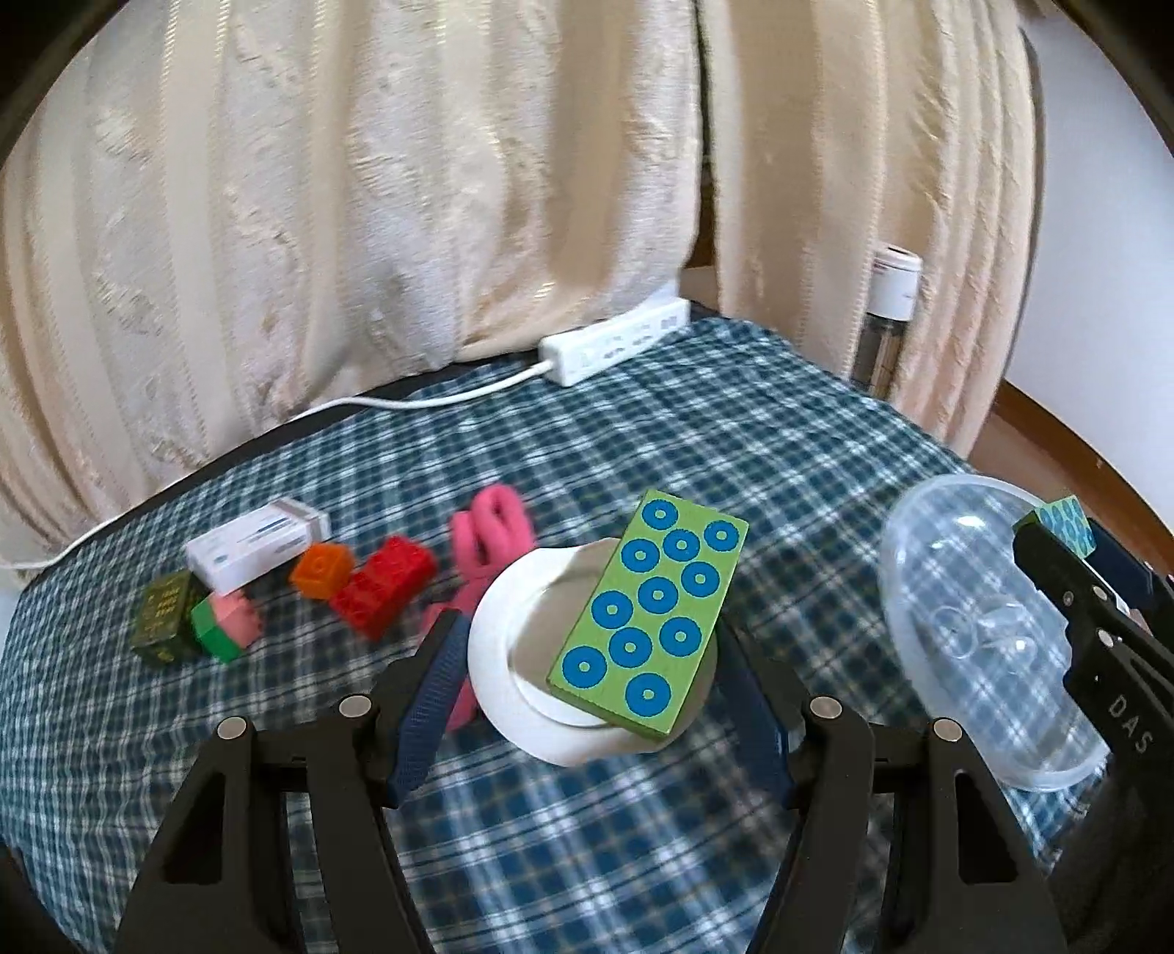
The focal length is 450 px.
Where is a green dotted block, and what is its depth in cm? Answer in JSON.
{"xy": [629, 660], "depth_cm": 9.5}
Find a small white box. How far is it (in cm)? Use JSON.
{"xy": [279, 531], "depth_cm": 25.7}
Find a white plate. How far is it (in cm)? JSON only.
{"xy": [523, 617], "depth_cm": 11.6}
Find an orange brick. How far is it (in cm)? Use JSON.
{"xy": [323, 568], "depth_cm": 24.5}
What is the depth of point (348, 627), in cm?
23.7
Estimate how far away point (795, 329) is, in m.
0.54
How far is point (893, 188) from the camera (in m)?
0.53
